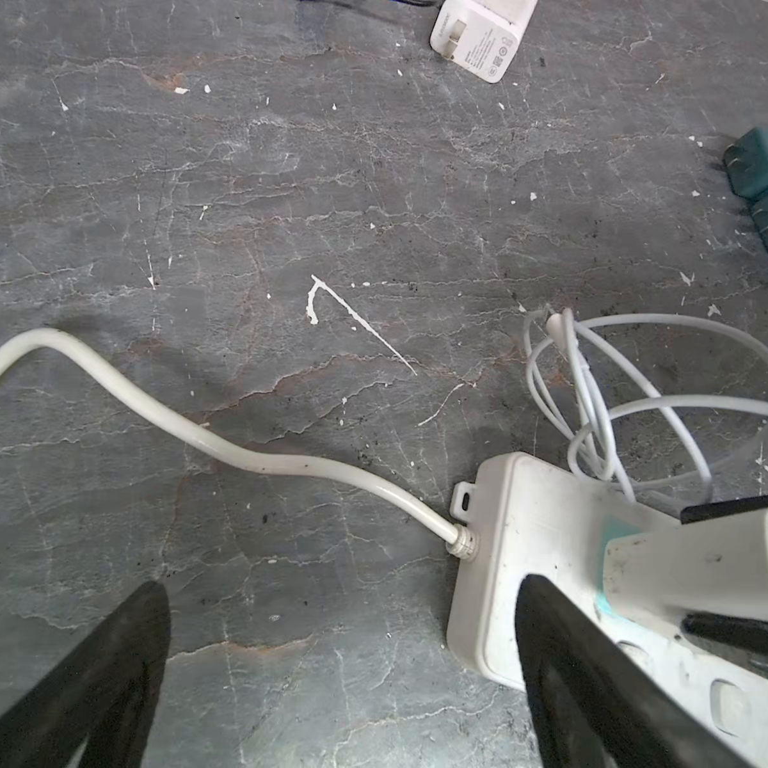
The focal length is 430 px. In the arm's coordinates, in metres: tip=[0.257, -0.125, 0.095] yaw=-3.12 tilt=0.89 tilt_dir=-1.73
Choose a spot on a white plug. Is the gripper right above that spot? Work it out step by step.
White plug: at (480, 27)
Where the gripper would land: (295, 587)
Gap right in the picture ≈ 0.101 m
Gap up in the picture ≈ 0.299 m
Picture right, in the arm's axes = (cos(yaw), sin(yaw)) = (cos(-3.12), sin(-3.12)) = (-1.000, -0.022)
Picture up, in the arm's axes = (-sin(yaw), cos(yaw)) = (0.022, -1.000)
Move = gap right · picture right + gap up · picture up = 0.101 · (-1.000, -0.022) + 0.299 · (0.022, -1.000) = (-0.094, -0.301) m
Goal = tip + move = (0.257, -0.125) + (-0.094, -0.301) = (0.163, -0.426) m
Length of the move = √((-0.094)² + (-0.301)²) = 0.315 m
Lined up (within 0.02 m)? 0.315 ≥ 0.02, so no
